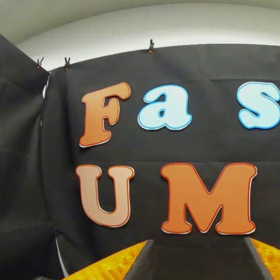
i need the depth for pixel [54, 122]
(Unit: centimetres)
About 110.8 cm from the camera.
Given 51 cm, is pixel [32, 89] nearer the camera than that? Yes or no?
no
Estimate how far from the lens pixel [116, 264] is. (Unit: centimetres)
Pixel [116, 264] sits about 11.7 cm away.
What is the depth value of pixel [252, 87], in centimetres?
Somewhere near 73.7 cm.
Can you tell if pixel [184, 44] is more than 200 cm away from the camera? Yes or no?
no
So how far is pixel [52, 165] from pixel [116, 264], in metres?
Around 1.041 m.
